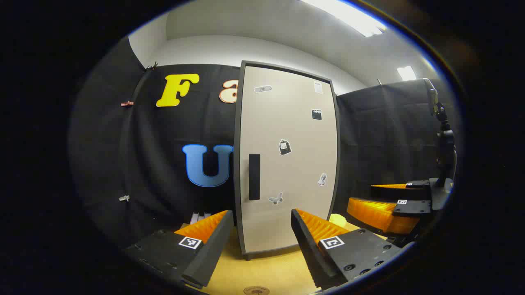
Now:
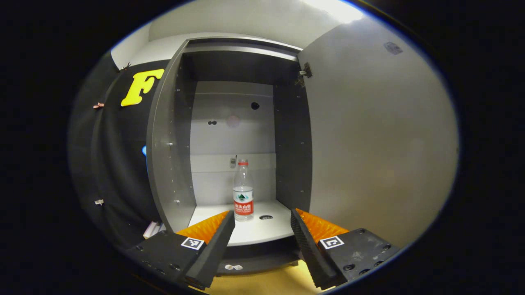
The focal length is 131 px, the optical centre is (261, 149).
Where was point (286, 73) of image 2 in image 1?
hidden
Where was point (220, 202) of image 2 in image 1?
hidden
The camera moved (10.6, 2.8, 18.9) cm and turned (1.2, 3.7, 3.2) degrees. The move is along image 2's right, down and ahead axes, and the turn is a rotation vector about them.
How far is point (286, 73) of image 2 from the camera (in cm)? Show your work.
Match in image 1: hidden, so can't triangulate
Estimated depth ≈ 41.9 cm
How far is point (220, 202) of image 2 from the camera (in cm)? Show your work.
Match in image 1: hidden, so can't triangulate
Estimated depth ≈ 49.4 cm
